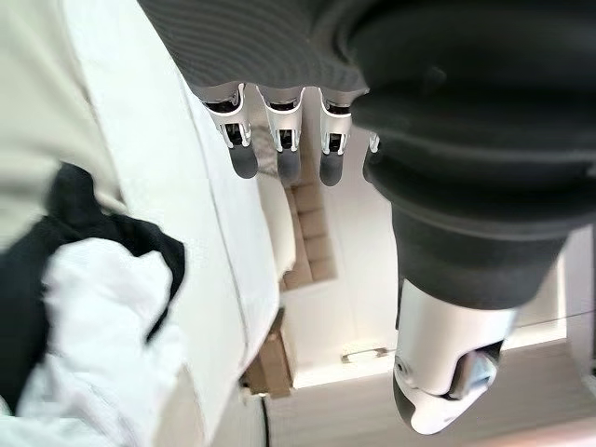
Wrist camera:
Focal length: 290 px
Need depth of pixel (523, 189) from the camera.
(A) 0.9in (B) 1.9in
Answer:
B
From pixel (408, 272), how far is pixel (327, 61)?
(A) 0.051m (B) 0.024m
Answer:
A
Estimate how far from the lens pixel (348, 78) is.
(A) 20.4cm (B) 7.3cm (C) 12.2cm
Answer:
B
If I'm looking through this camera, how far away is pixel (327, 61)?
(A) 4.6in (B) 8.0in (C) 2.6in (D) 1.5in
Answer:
C
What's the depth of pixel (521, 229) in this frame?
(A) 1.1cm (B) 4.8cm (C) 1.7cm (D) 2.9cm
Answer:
B
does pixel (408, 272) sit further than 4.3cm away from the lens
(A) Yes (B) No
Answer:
A
